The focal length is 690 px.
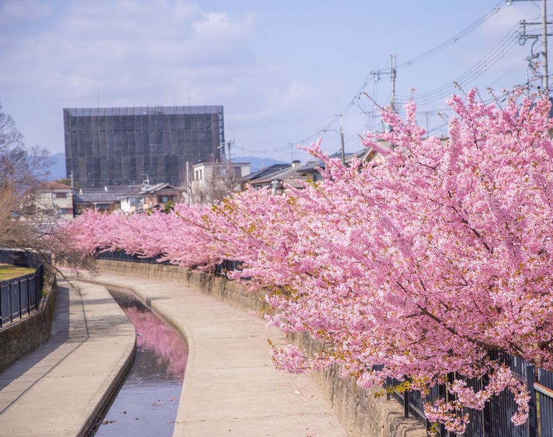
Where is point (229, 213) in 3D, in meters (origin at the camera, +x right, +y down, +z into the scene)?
(-0.93, -0.10, 13.74)

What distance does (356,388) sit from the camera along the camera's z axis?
1063 cm

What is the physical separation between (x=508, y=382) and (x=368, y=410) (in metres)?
4.34

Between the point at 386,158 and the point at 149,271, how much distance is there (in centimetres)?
4094

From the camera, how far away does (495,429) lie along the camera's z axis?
20.9 ft

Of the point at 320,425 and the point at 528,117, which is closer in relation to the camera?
the point at 528,117

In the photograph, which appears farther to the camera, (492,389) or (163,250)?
(163,250)

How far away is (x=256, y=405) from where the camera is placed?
1273 cm

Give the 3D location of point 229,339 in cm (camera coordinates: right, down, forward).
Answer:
(-136, 348, 1996)

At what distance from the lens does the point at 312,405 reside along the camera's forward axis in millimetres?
12661

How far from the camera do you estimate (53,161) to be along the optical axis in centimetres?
6212

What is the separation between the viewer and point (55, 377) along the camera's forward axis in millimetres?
15477

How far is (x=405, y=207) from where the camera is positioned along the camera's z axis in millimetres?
7173

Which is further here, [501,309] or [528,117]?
[528,117]

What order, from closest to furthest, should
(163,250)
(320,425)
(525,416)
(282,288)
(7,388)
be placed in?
(525,416) < (320,425) < (7,388) < (282,288) < (163,250)

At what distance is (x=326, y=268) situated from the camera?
26.7 ft

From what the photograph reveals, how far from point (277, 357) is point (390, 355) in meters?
2.14

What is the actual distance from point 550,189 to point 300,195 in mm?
9948

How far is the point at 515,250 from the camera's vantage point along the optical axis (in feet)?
19.7

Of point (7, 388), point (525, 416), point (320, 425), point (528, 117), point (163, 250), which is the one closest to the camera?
point (525, 416)

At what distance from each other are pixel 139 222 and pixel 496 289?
157 ft

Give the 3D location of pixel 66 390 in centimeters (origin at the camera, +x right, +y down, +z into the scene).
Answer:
(-428, 351, 1410)

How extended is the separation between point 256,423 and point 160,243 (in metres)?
33.9
